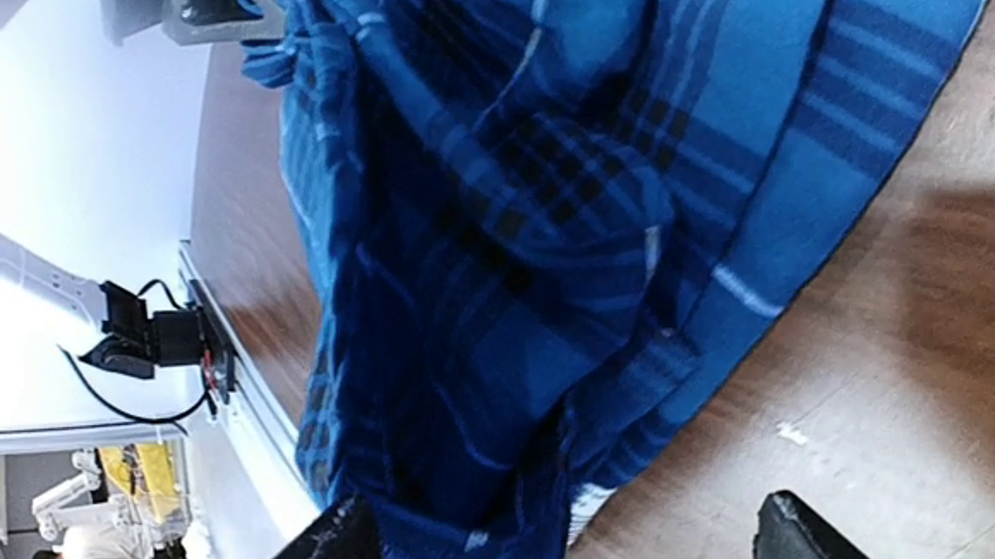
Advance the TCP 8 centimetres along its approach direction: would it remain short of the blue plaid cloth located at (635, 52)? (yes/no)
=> yes
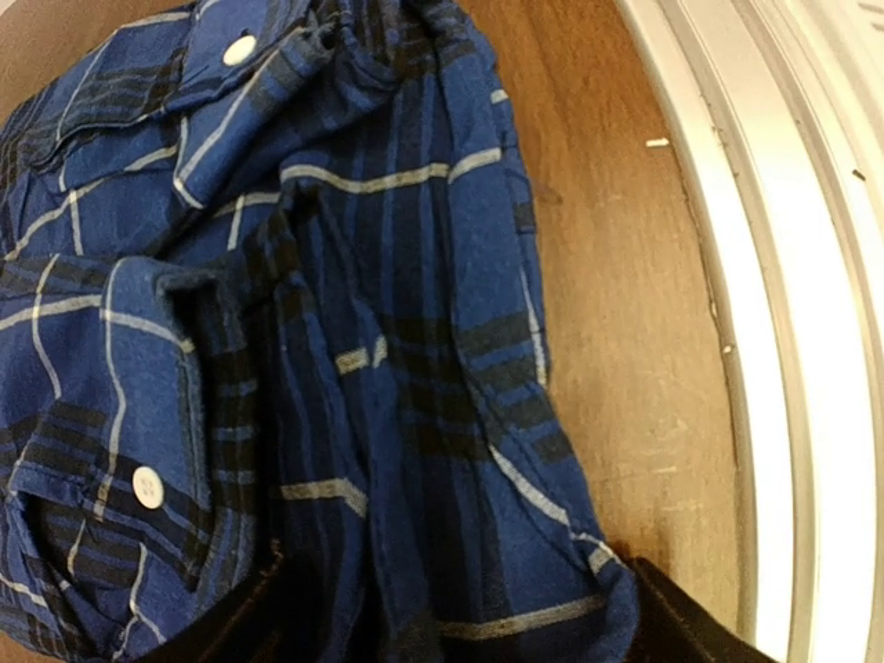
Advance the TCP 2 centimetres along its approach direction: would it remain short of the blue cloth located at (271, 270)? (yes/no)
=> yes
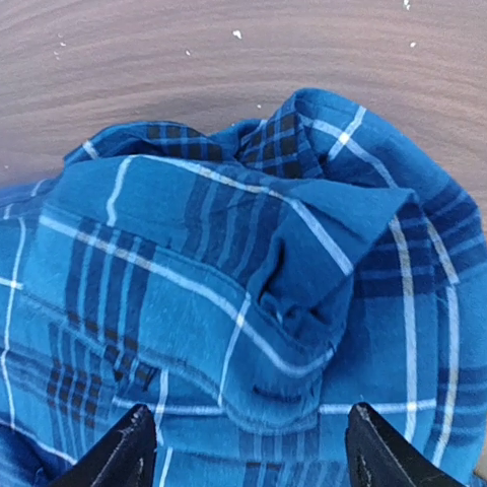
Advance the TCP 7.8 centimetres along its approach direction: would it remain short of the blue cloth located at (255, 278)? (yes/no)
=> no
